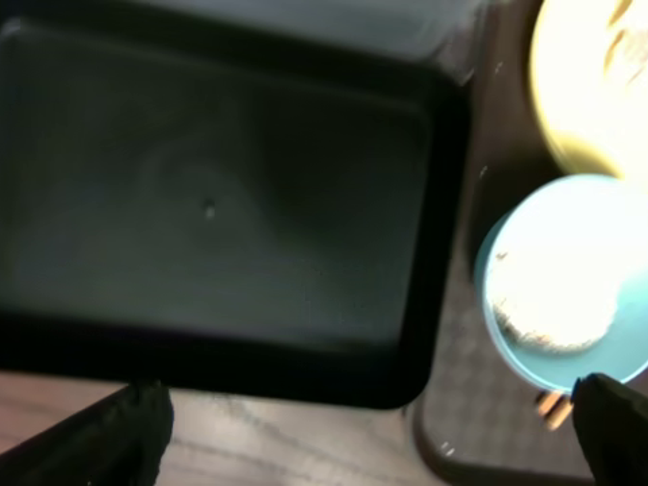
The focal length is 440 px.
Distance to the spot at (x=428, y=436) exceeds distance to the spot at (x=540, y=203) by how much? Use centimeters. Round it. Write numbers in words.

Four centimetres.

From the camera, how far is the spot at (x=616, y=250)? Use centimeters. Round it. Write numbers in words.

Twenty-five centimetres.

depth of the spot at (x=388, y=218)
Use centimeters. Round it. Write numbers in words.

Twenty-seven centimetres.

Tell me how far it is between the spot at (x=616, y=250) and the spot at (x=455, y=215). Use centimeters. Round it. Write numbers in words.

Eleven centimetres.

